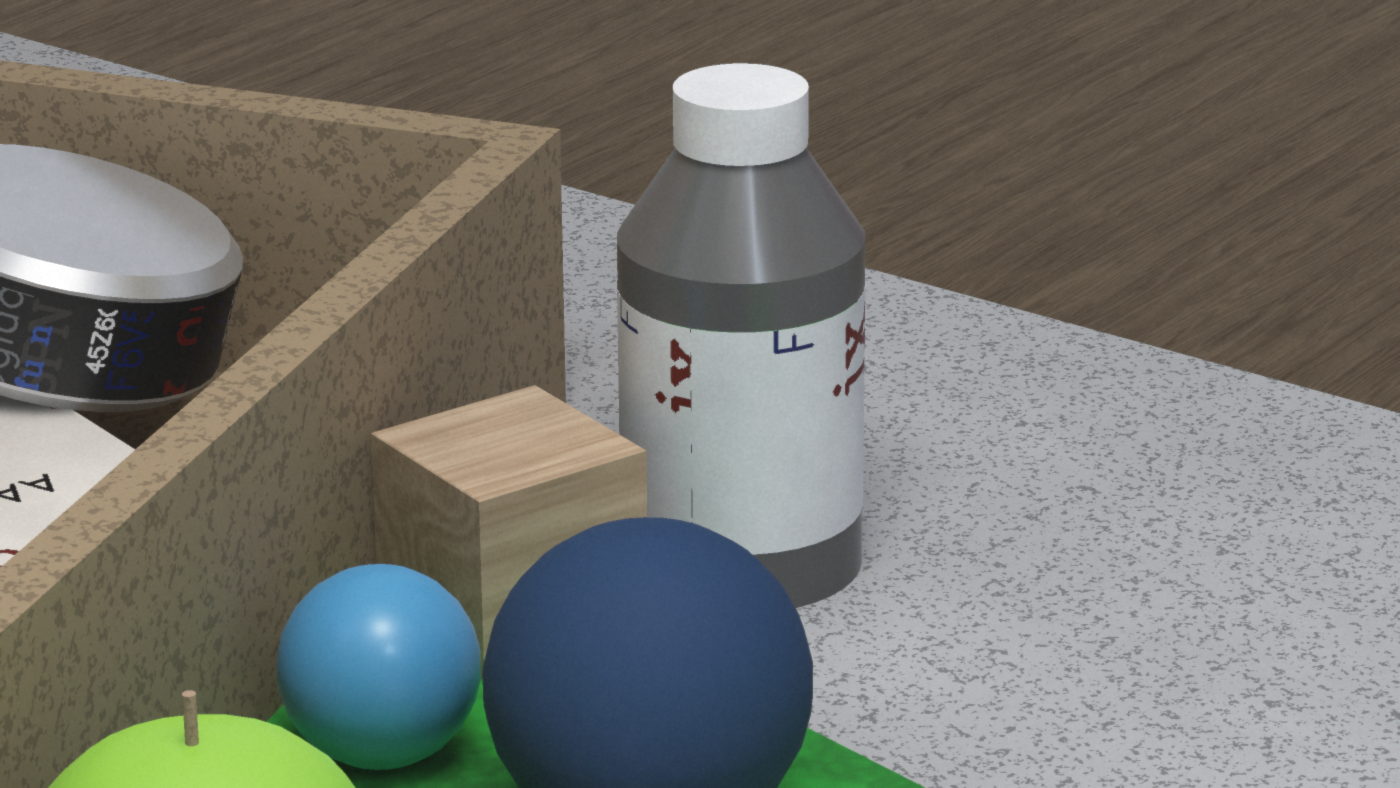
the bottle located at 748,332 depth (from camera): 0.922 m
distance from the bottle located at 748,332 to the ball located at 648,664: 0.128 m
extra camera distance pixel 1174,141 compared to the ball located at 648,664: 3.063 m
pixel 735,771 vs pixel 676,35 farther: pixel 676,35
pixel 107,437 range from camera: 0.963 m
